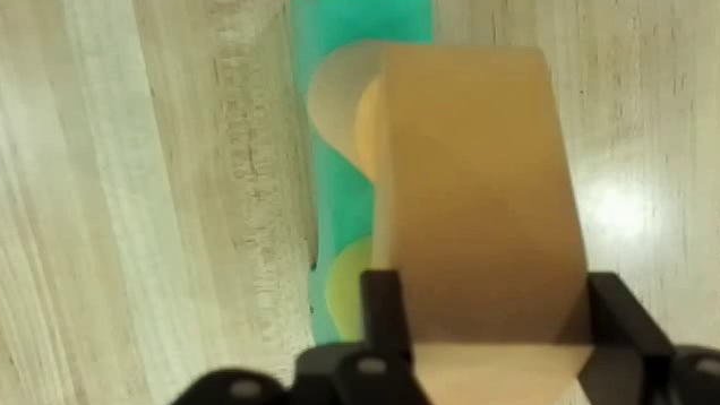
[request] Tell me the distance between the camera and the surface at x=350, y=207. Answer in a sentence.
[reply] From the viewpoint of this photo, the surface at x=350, y=207 is 11.1 inches away.
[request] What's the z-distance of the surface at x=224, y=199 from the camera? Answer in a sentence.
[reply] From the viewpoint of this photo, the surface at x=224, y=199 is 13.9 inches away.
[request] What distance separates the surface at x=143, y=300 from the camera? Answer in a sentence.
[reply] In this image, the depth of the surface at x=143, y=300 is roughly 14.0 inches.
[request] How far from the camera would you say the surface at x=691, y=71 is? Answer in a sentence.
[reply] The surface at x=691, y=71 is at a depth of 15.1 inches.
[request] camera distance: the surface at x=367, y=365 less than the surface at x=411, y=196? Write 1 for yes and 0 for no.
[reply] 1
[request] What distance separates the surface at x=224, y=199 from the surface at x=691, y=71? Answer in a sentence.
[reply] The direct distance between the surface at x=224, y=199 and the surface at x=691, y=71 works out to 8.6 inches.
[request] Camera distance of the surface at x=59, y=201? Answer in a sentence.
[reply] In this image, the depth of the surface at x=59, y=201 is roughly 13.3 inches.
